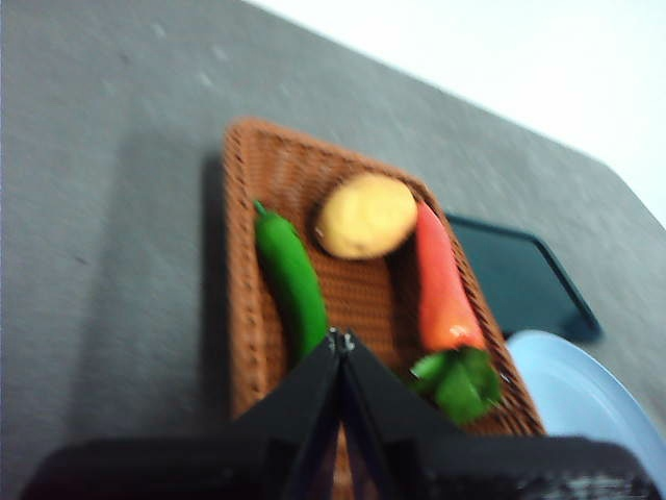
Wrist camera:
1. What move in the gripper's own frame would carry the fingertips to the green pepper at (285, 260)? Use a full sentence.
The fingertips will meet the green pepper at (285, 260) after a gripper-frame move of 1.4 in to the left, 1.6 in down and 6.6 in forward.
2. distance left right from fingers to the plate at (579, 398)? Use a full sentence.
Centering the tool tip on the plate at (579, 398) calls for a sideways translation of 8.5 in to the right.
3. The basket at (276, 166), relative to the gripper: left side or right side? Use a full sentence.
From the hand's current position, the basket at (276, 166) is to the left.
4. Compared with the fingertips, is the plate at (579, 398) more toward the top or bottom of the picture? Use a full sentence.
The plate at (579, 398) is nearer the bottom of the picture than the fingertips.
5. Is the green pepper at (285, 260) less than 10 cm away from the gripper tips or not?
no
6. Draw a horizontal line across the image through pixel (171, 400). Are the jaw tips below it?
No.
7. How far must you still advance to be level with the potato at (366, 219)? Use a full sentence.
Depth-wise, along the approach, the potato at (366, 219) lies in front of the fingers by 8.5 in.
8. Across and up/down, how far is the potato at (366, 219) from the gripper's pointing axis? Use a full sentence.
In the tool frame, pointing the fingers straight at the potato at (366, 219) calls for a shift of 0.7 in to the right and 1.1 in down.
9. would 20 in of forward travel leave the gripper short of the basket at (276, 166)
no
